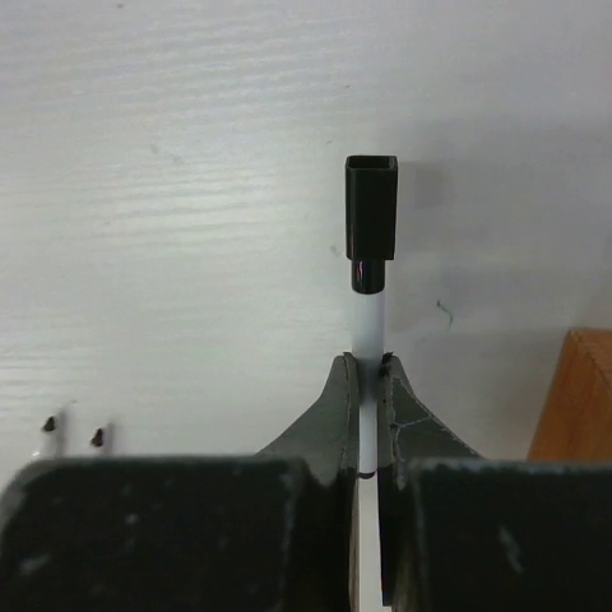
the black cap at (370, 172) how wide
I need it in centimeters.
1.1 cm.
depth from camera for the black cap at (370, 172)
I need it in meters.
0.110 m.
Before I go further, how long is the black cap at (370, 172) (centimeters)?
3.3 cm.
